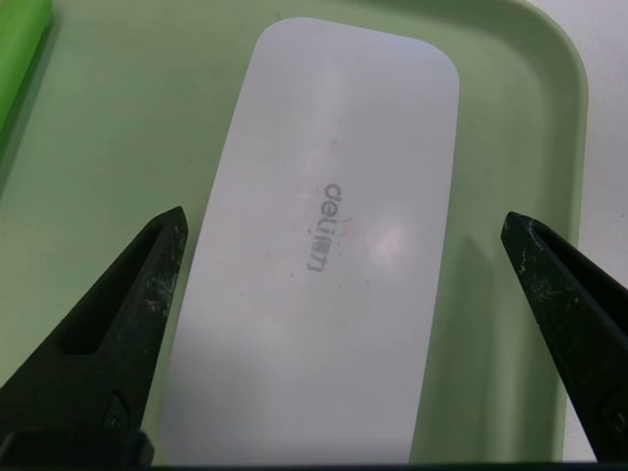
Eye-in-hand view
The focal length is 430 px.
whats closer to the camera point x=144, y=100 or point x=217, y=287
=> point x=217, y=287
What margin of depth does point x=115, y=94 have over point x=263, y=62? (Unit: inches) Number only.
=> 1.0
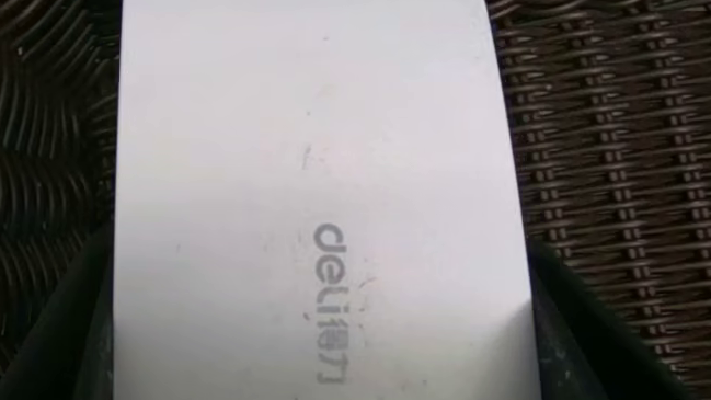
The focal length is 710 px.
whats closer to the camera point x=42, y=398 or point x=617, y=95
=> point x=42, y=398
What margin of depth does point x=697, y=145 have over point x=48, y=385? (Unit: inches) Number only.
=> 5.7
